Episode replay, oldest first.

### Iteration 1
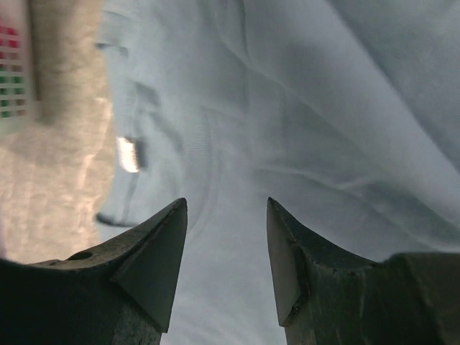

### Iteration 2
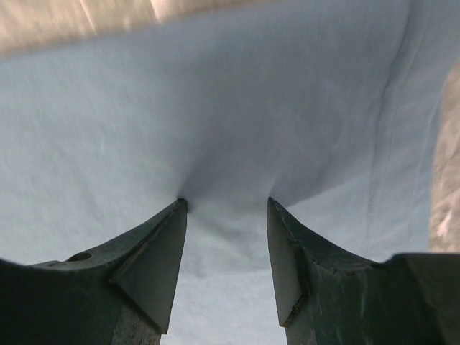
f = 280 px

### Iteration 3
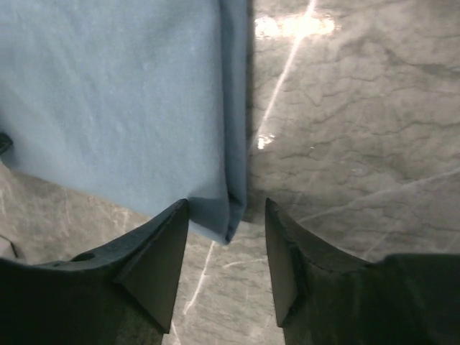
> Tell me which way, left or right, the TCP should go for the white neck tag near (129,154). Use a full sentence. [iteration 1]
For alignment with the white neck tag near (129,154), the direction of travel is left.
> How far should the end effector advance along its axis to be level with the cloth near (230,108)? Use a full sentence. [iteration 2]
The approach-axis offset between the TCP and the cloth near (230,108) is 2.1 cm.
